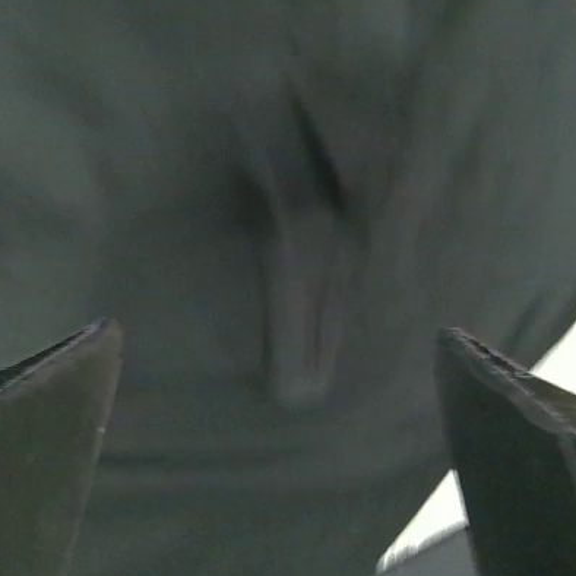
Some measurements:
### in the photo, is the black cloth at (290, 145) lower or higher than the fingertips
Higher.

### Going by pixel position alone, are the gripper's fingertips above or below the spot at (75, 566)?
Above.

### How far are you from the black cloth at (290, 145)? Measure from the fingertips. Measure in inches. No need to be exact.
5 inches.

